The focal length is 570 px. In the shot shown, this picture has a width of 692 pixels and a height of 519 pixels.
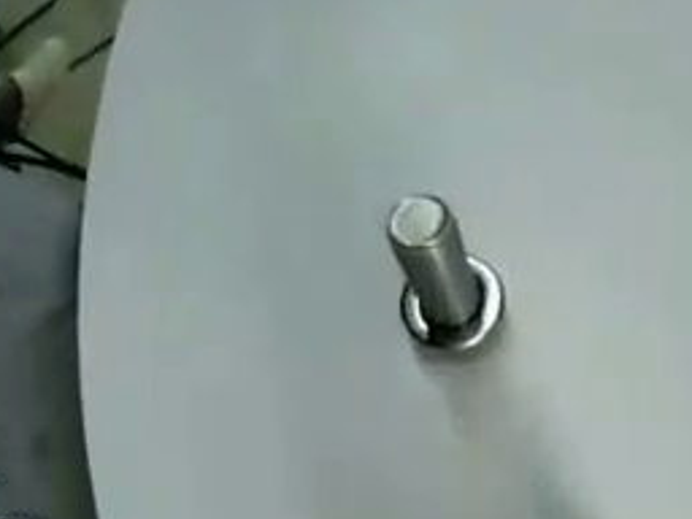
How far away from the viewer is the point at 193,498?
21.1 centimetres

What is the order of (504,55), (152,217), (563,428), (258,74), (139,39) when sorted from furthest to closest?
1. (139,39)
2. (258,74)
3. (152,217)
4. (504,55)
5. (563,428)

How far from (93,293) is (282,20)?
200mm

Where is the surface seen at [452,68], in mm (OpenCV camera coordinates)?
(49, -97, 278)

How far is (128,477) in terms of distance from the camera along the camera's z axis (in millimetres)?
227

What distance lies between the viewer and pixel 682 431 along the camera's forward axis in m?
0.16

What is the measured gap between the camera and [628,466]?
161 millimetres

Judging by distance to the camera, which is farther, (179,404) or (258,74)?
(258,74)

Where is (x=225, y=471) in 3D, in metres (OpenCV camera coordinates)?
(-0.052, 0.079, 0.212)

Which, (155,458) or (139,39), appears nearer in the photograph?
(155,458)

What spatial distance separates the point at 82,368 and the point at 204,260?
0.280 ft

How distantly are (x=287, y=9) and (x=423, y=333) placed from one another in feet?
0.86

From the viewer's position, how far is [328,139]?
0.914ft

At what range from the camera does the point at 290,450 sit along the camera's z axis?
207 millimetres

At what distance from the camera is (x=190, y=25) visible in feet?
1.29

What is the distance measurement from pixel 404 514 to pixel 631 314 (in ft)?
0.36

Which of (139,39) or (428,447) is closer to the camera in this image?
(428,447)

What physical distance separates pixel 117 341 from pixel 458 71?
21.3cm

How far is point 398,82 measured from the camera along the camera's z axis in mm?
285

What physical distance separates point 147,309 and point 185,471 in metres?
0.08

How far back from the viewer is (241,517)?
20.0 cm

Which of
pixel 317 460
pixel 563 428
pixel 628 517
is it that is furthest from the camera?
pixel 317 460

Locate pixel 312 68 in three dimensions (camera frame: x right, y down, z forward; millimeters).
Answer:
(-25, -106, 313)
